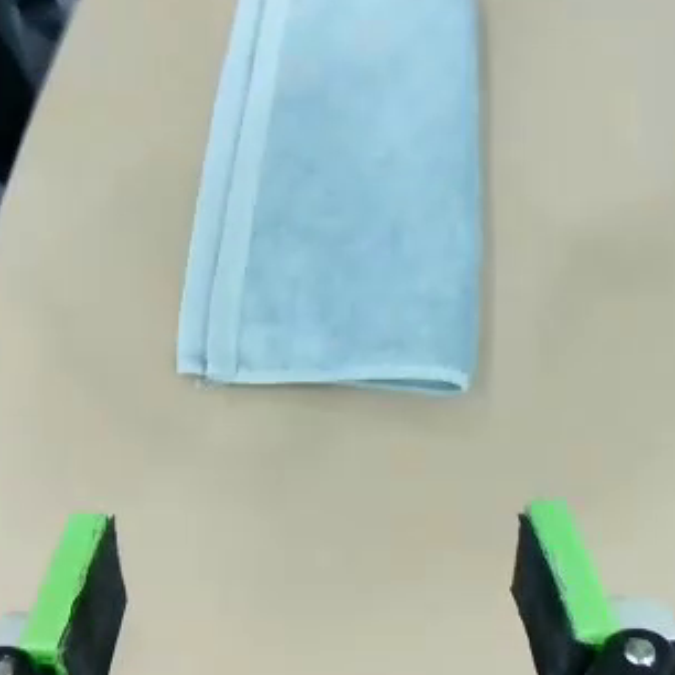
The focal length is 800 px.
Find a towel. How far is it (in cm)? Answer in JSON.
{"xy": [336, 226], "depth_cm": 50.2}
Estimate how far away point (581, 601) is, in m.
0.107
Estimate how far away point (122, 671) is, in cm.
39.9
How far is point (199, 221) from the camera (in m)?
0.506
